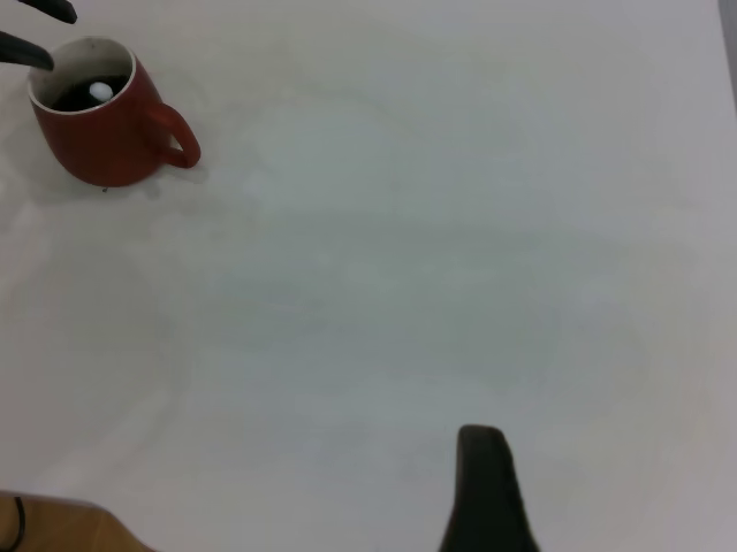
* **viewer distance to the cup @ 104,138:** 53.0 centimetres.
* **point-to-point distance the surface at 302,96–the cup @ 104,138:** 17.6 centimetres.
* **the surface at 361,265-the surface at 302,96 closer to camera:** The surface at 361,265.
